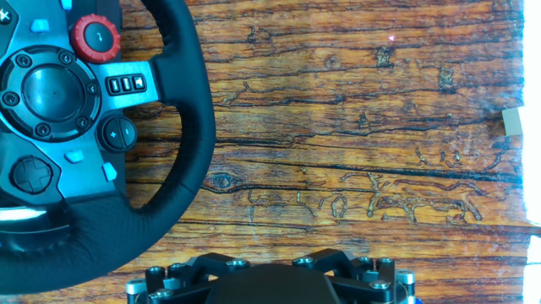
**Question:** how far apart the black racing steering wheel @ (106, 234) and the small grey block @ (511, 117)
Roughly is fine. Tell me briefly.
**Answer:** Best guess: 434 millimeters.

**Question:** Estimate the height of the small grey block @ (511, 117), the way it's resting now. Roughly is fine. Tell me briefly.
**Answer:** It's 15 millimeters tall.

